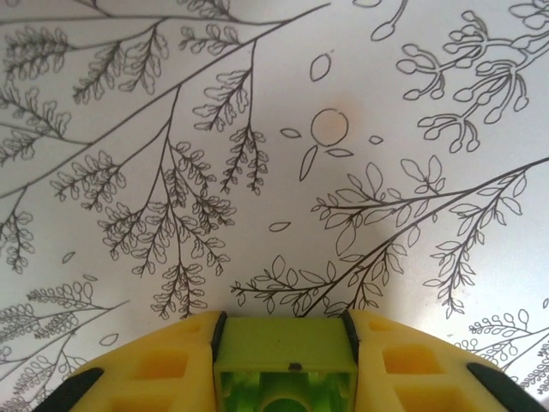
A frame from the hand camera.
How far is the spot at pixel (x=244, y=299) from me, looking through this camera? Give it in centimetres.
9.3 cm

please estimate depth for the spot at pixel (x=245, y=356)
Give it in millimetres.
76 mm

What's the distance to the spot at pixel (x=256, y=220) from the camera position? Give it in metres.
0.087 m

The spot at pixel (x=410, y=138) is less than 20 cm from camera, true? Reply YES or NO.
YES

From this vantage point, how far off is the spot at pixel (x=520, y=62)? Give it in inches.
3.0 in

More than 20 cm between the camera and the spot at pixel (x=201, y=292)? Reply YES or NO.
NO

